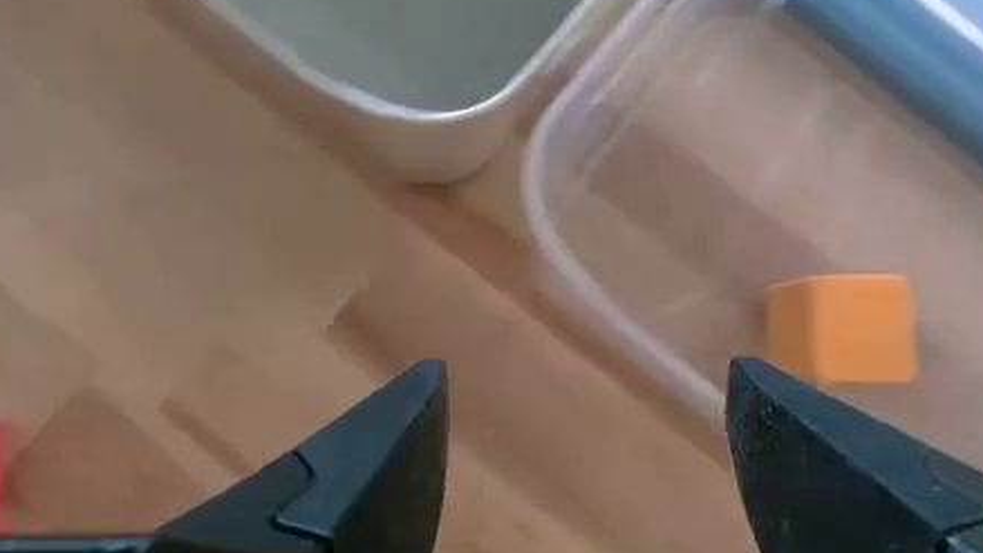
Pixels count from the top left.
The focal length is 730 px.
Is the orange block near (838, 316)'s width under 4 centimeters?
Yes.
The length of the orange block near (838, 316) is what? In centimetres, please.
Approx. 4.2 centimeters.
How far back from the lens is the orange block near (838, 316)? In centimetres, please.
Approx. 20.2 centimeters.
